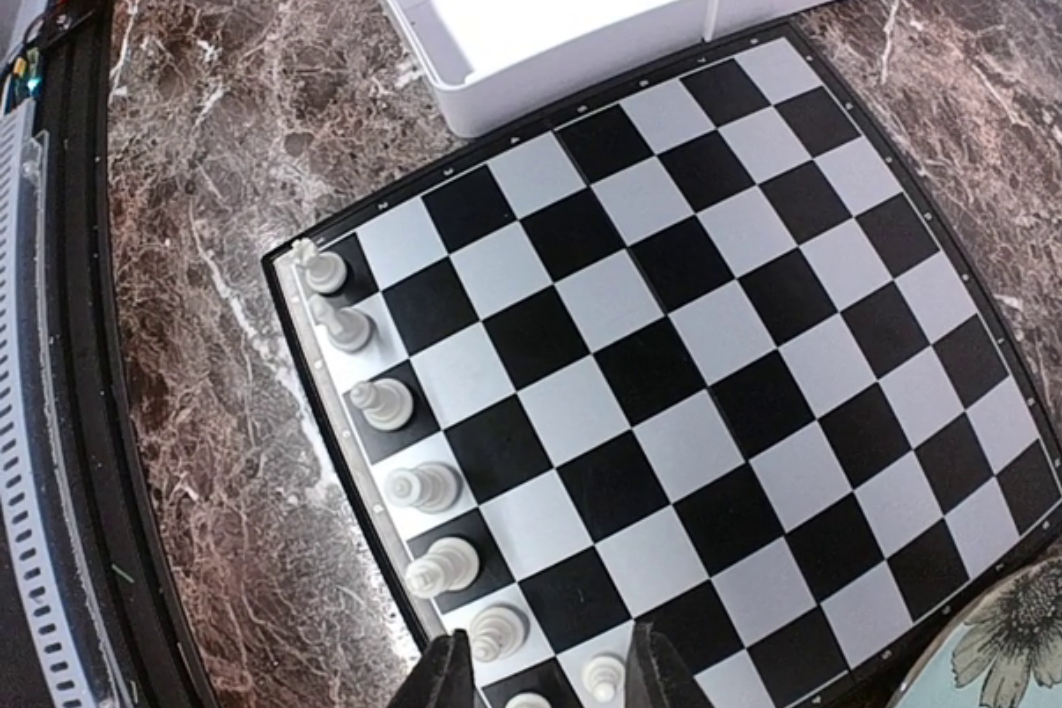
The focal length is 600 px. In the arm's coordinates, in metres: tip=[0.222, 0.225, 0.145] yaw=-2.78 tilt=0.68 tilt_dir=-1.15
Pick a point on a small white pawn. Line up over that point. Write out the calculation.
Small white pawn: pixel (384, 402)
Where the gripper would land: (568, 574)
Error right in the image ≈ -0.066 m
Error up in the image ≈ 0.062 m
Image right, in the arm's axes = (cos(yaw), sin(yaw)) = (cos(-2.78), sin(-2.78)) = (-0.935, -0.354)
Image up, in the arm's axes = (-sin(yaw), cos(yaw)) = (0.354, -0.935)
Move = error right * image right + error up * image up = -0.066 * (-0.935, -0.354) + 0.062 * (0.354, -0.935) = (0.084, -0.035) m
Target = tip + move = (0.222, 0.225) + (0.084, -0.035) = (0.306, 0.190) m
Distance to move = sqrt(0.084^2 + (-0.035)^2) = 0.091 m
Already lined up (within 0.02 m)? 0.091 >= 0.02, so no
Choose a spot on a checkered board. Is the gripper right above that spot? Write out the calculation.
Checkered board: pixel (710, 363)
Where the gripper would land: (568, 574)
Error right in the image ≈ 0.054 m
Error up in the image ≈ 0.077 m
Image right, in the arm's axes = (cos(yaw), sin(yaw)) = (cos(-2.78), sin(-2.78)) = (-0.935, -0.354)
Image up, in the arm's axes = (-sin(yaw), cos(yaw)) = (0.354, -0.935)
Move = error right * image right + error up * image up = 0.054 * (-0.935, -0.354) + 0.077 * (0.354, -0.935) = (-0.023, -0.091) m
Target = tip + move = (0.222, 0.225) + (-0.023, -0.091) = (0.199, 0.134) m
Distance to move = sqrt((-0.023)^2 + (-0.091)^2) = 0.094 m
Lined up (within 0.02 m)? 0.094 >= 0.02, so no
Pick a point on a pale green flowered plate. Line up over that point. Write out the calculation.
Pale green flowered plate: pixel (1015, 693)
Where the gripper would land: (568, 574)
Error right in the image ≈ 0.203 m
Error up in the image ≈ -0.078 m
Image right, in the arm's axes = (cos(yaw), sin(yaw)) = (cos(-2.78), sin(-2.78)) = (-0.935, -0.354)
Image up, in the arm's axes = (-sin(yaw), cos(yaw)) = (0.354, -0.935)
Move = error right * image right + error up * image up = 0.203 * (-0.935, -0.354) + (-0.078) * (0.354, -0.935) = (-0.217, 0.001) m
Target = tip + move = (0.222, 0.225) + (-0.217, 0.001) = (0.005, 0.226) m
Distance to move = sqrt((-0.217)^2 + 0.001^2) = 0.217 m
Already lined up (within 0.02 m)? 0.217 >= 0.02, so no
